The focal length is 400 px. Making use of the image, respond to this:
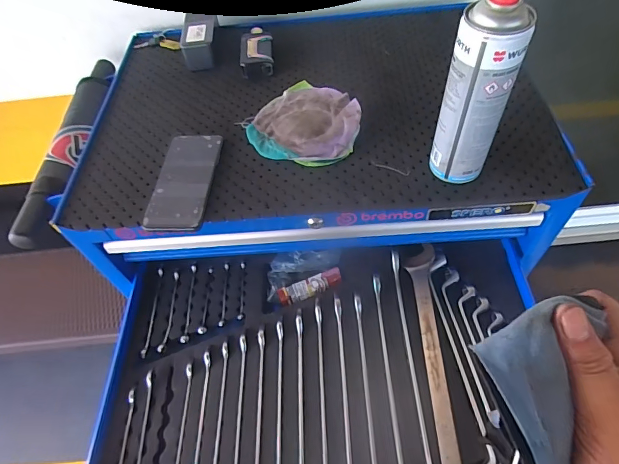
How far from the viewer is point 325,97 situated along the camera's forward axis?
1.984 ft

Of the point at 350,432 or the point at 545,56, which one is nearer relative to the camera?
the point at 350,432

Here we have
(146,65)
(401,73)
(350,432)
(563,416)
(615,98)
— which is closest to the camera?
(563,416)

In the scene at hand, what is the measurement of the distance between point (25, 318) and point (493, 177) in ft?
5.249

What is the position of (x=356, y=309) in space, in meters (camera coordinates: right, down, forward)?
(0.068, 0.111, 0.578)

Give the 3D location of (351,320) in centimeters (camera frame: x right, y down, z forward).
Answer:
(6.0, 12.6, 57.3)

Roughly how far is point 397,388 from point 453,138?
31.7 cm

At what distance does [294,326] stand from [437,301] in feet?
0.686

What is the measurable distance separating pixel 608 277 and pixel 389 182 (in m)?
1.232

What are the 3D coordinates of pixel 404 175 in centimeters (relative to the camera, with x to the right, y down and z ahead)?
(12.3, -7.4, 52.1)

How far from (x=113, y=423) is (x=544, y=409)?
20.53 inches

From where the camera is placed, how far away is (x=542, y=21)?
2.355 m

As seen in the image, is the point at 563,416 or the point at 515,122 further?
the point at 515,122

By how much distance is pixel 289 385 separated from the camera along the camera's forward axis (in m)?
0.537

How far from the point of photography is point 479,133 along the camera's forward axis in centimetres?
44.5

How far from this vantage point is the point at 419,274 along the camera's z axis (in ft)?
1.963

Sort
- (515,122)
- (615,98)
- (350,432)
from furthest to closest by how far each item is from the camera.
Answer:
(615,98)
(515,122)
(350,432)

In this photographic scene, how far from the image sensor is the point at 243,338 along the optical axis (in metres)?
0.570

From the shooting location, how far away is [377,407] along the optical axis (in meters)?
0.508

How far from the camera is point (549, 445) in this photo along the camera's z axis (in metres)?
0.183

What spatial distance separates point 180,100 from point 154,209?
232 mm

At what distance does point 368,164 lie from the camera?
0.535m

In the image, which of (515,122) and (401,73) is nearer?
(515,122)
